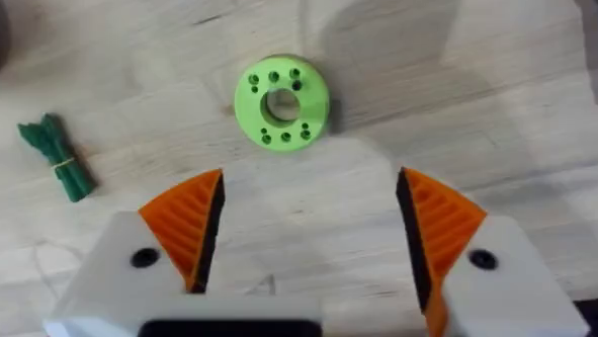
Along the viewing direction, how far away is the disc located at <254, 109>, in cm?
Looks like 34 centimetres.
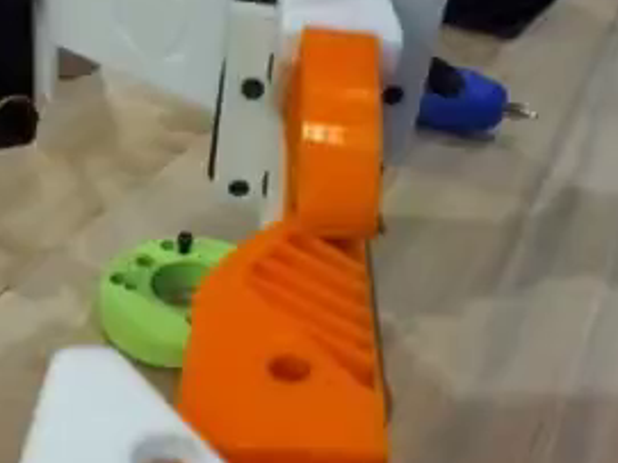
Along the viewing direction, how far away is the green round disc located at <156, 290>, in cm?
Looks like 42 centimetres.
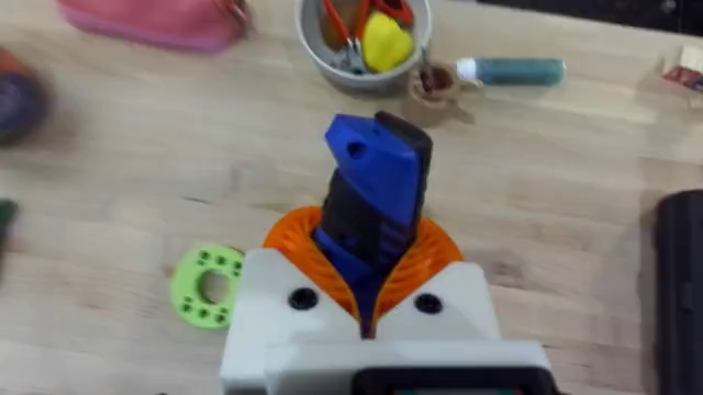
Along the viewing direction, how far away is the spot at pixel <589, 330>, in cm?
Looks like 45 centimetres.
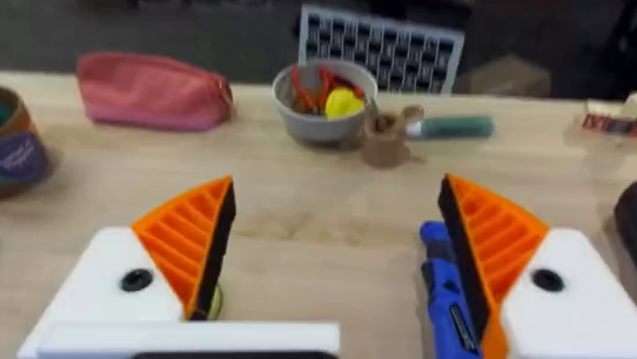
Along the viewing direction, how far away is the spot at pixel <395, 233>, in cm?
Looks like 52 centimetres.
